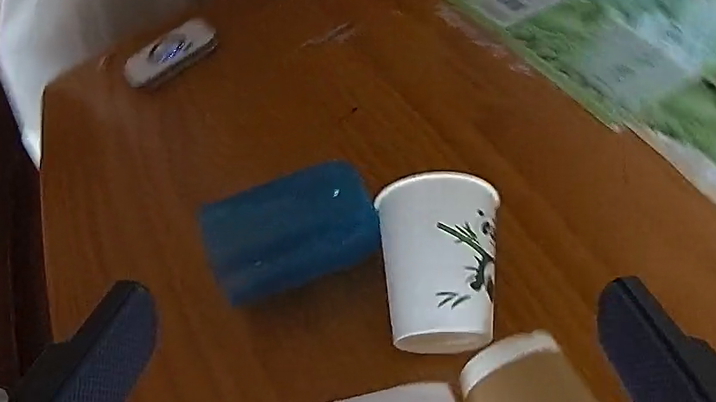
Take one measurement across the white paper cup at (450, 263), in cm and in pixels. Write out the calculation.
Actual size ~ 5.9 cm
Opposite edges: (385, 263), (495, 263)
Apparent size = 495 - 385 = 110 px
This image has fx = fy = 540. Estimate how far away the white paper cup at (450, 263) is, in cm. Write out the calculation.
Depth = focal length * actual size / apparent size = 540 * 5.9 / 110 = 29.0 cm
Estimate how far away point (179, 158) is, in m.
0.430
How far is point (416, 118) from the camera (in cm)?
42.0
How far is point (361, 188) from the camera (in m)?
0.313
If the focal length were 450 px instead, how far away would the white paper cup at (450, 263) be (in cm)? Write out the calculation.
Depth = focal length * actual size / apparent size = 450 * 5.9 / 110 = 24.1 cm
